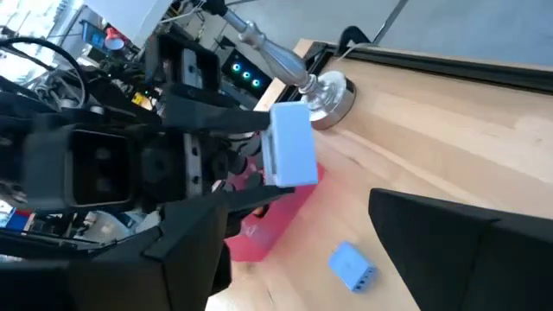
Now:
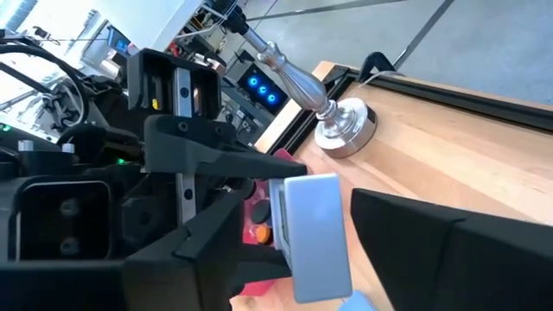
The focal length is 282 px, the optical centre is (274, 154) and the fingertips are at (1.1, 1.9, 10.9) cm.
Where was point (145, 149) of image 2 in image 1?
[163, 110]
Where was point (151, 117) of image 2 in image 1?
[167, 84]
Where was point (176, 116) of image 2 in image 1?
[186, 85]
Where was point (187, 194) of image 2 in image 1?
[194, 151]
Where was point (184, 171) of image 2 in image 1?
[193, 129]
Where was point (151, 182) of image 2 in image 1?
[164, 139]
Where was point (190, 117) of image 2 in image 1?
[196, 87]
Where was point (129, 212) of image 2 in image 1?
[147, 160]
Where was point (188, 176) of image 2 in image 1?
[194, 138]
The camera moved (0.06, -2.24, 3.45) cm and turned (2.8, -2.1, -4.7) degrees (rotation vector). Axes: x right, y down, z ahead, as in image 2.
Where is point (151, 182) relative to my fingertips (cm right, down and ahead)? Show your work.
Match in image 1: (164, 139)
Lens distortion: small
With the camera's turn undone = (164, 139) rotated by (-2.8, 2.1, 4.7) degrees = (177, 144)
Shift in y = 144 - 182 = -38 px
Pixels from centre = 144 - 154 = -10 px
Depth = (focal length · move down - pixels from centre · move ahead) / shift = (282 · (-2.24) - (-10) · 3.45) / (-38) = (-631.68 - (-34.5)) / (-38) = -597.18 / (-38) = 15.7 cm
Right of the camera = (x - centre x) · depth / focal length = (151 - 274) · 15.7 / 282 = -6.8 cm
Down from the camera = (y - centre y) · depth / focal length = (182 - 154) · 15.7 / 282 = 1.6 cm
From the fingertips = (right, down, depth) - fingertips = (-6.8, 1.6, 15.7) - (1.1, 1.9, 10.9) = (-7.9, -0.3, 4.8) cm
Would closing now pinch that exact spot? no
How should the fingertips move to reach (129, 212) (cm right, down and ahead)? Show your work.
Match in image 1: (147, 160)
Lens distortion: small
With the camera's turn undone = (147, 160) rotated by (-2.8, 2.1, 4.7) degrees = (158, 164)
Shift in y = 164 - 212 = -48 px
Pixels from centre = 164 - 154 = 10 px
Depth = (focal length · move down - pixels from centre · move ahead) / shift = (282 · (-2.24) - 10 · 3.45) / (-48) = (-631.68 - 34.5) / (-48) = -666.18 / (-48) = 13.9 cm
Right of the camera = (x - centre x) · depth / focal length = (129 - 274) · 13.9 / 282 = -7.1 cm
Down from the camera = (y - centre y) · depth / focal length = (212 - 154) · 13.9 / 282 = 2.9 cm
From the fingertips = (right, down, depth) - fingertips = (-7.1, 2.9, 13.9) - (1.1, 1.9, 10.9) = (-8.2, 1.0, 3.0) cm
Would closing now pinch that exact spot? no
